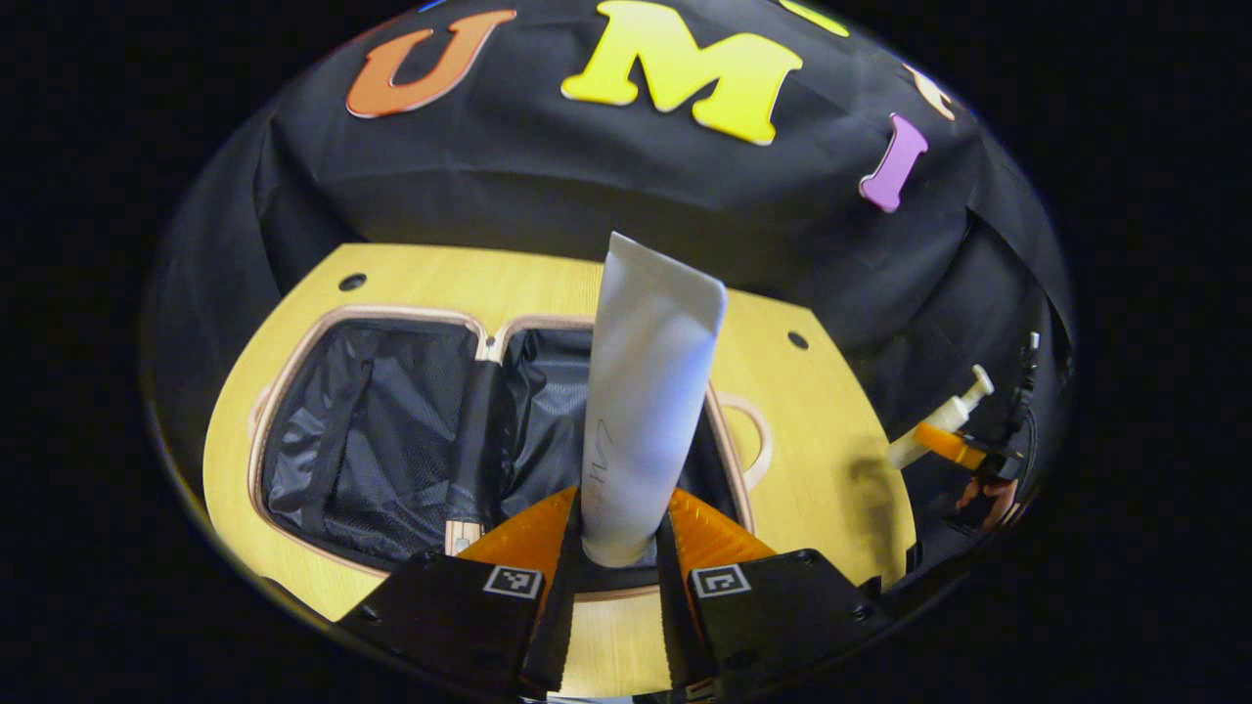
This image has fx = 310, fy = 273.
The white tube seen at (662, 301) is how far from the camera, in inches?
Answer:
Close to 2.7 in.
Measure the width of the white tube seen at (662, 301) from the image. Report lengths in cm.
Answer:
Probably around 3.2 cm.
